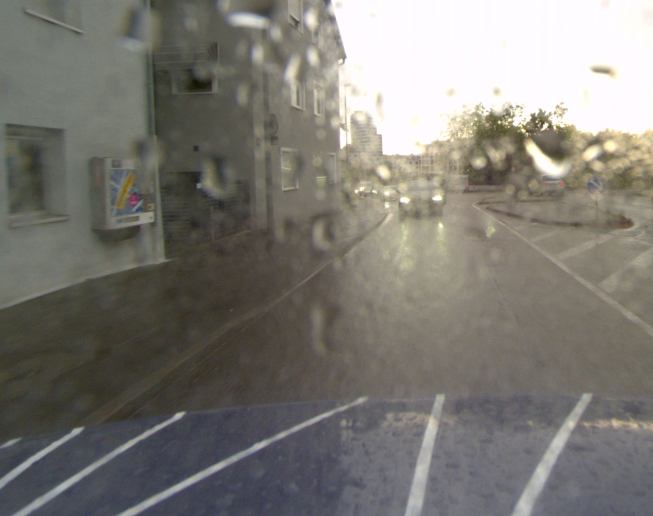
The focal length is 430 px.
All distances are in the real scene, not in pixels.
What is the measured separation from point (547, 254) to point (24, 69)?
8359 mm

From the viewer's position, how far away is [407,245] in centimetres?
1051

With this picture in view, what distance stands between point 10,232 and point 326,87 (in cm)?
1367

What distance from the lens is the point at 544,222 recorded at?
1169 cm

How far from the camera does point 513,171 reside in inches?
1991

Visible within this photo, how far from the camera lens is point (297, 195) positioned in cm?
1532

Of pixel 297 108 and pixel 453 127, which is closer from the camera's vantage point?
pixel 297 108

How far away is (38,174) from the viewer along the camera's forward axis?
265 inches

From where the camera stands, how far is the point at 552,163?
51.1 metres

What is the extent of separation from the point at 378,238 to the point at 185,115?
612cm

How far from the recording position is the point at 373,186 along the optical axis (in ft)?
210

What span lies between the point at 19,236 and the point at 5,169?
851 mm

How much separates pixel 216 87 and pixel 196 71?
728 mm

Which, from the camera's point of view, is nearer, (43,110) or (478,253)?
(43,110)

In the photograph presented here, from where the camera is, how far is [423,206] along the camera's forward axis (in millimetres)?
17329

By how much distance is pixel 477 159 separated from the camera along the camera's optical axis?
59.6m

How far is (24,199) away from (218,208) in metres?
4.63

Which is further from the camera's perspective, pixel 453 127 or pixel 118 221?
pixel 453 127

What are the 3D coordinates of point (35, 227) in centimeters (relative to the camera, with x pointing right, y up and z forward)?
(-353, 49, 676)

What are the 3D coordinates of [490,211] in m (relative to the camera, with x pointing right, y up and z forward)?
(7.17, 1.89, 17.84)

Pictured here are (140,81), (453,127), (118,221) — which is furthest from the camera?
(453,127)

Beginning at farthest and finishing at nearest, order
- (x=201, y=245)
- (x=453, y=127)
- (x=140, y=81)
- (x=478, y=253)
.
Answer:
(x=453, y=127)
(x=201, y=245)
(x=478, y=253)
(x=140, y=81)

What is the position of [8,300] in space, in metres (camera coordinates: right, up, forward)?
(-3.43, -0.37, 6.27)
